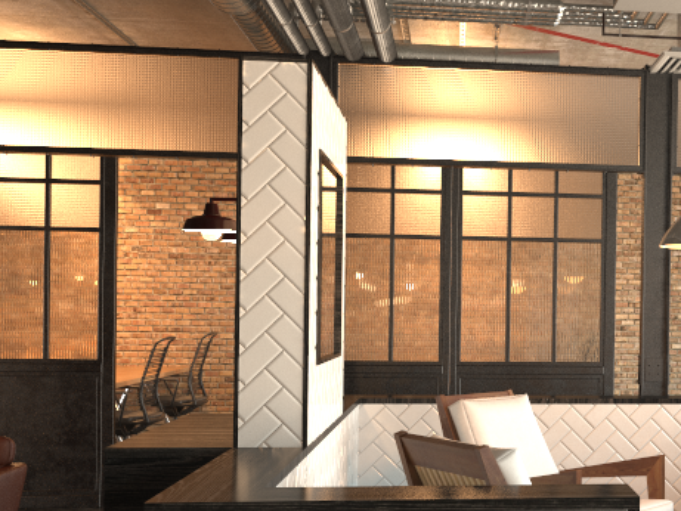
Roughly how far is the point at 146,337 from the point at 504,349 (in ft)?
16.0

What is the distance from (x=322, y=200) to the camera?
15.4 feet

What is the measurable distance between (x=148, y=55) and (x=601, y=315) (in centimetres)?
322

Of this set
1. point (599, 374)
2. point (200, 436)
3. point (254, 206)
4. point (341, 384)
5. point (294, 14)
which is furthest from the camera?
point (599, 374)

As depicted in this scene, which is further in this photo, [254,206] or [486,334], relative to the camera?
[486,334]

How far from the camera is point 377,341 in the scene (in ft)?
27.2

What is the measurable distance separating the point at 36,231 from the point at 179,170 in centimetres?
379

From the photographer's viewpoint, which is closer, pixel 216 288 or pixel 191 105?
pixel 191 105

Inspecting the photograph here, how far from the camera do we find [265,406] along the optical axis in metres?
4.24

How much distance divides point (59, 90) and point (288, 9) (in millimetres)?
1382

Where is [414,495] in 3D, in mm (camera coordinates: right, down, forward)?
(184, 596, 3084)

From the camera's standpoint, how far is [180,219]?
40.1 feet

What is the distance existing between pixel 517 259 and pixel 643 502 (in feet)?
10.5

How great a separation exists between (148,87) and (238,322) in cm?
344

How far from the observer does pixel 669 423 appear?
6330mm

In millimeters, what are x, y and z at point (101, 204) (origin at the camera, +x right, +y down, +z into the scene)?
(-1447, -310, 8474)

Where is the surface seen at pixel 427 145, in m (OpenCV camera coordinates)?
(0.51, -0.64, 7.27)

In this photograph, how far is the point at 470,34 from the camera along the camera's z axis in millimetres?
8235

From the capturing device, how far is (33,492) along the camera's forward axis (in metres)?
8.43

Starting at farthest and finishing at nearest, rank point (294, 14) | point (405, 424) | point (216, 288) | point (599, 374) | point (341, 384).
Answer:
point (216, 288)
point (599, 374)
point (294, 14)
point (405, 424)
point (341, 384)

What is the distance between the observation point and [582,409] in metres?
6.38

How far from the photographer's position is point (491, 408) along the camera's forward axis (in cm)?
555

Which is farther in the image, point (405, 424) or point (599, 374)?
point (599, 374)
